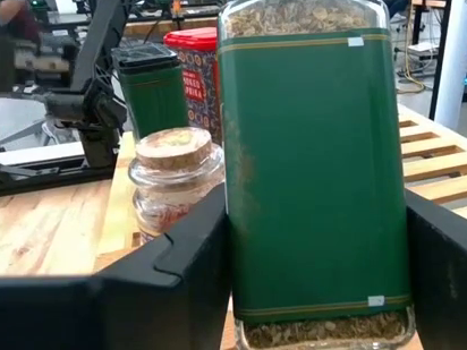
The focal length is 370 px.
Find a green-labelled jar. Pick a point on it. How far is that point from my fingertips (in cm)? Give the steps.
Where the fingertips would meet: pixel (310, 208), depth ≈ 10.9 cm
Green-labelled jar: pixel (313, 146), depth ≈ 8.3 cm
Ahead = object depth − fingertip depth = 8.3 − 10.9 = -2.6 cm
Right of the fingertips ≈ -0.2 cm
Down from the fingertips ≈ -1.8 cm
Total distance = √(ahead² + right² + down²) = √((-2.6)² + (-0.2)² + (-1.8)²) = 3.2 cm
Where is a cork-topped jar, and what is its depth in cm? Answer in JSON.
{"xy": [175, 178], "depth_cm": 14.1}
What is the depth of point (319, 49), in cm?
8.4
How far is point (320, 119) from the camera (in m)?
0.084
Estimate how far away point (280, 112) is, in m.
0.084
